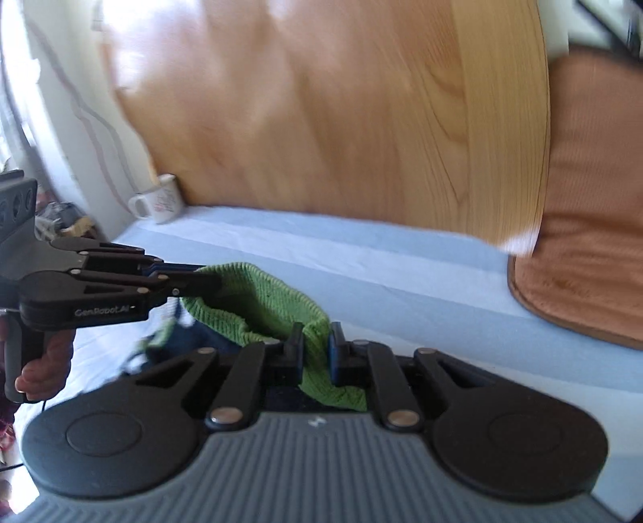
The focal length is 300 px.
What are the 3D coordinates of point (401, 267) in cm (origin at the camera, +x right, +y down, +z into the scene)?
(8.8, 0.9, 29.0)

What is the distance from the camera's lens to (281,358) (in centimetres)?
9.5

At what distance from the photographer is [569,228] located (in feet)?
0.800

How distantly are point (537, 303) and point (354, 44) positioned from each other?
31.8 centimetres

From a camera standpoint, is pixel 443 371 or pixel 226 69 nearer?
pixel 443 371

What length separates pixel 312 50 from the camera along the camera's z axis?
294 millimetres

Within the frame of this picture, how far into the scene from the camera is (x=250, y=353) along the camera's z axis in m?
0.088

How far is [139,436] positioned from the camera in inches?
1.70

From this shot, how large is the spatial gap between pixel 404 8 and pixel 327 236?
28.2cm

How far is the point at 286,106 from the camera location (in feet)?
1.193

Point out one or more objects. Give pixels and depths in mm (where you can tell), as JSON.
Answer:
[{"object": "white mug", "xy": [159, 199], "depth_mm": 569}, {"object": "sheet", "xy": [402, 274], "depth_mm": 282}, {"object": "brown ribbed cushion", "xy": [583, 241]}, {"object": "green knit", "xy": [257, 294]}]

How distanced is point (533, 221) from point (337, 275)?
0.784ft

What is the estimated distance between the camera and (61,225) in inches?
24.24

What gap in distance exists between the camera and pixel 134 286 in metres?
0.119

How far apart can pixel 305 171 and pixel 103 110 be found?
0.622 m

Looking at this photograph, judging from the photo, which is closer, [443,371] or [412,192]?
[443,371]

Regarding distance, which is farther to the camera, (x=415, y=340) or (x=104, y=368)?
(x=104, y=368)

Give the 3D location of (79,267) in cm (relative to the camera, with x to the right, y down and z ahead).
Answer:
(-11.7, 0.4, 11.6)
